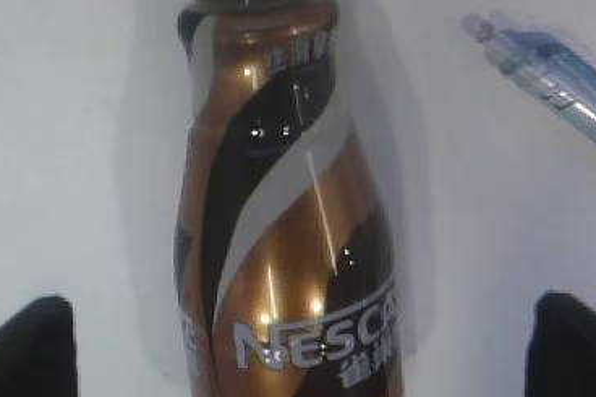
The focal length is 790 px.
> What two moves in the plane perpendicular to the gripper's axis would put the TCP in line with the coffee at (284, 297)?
0.004 m left, 0.025 m down.
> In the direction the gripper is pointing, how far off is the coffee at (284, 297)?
About 0.055 m.
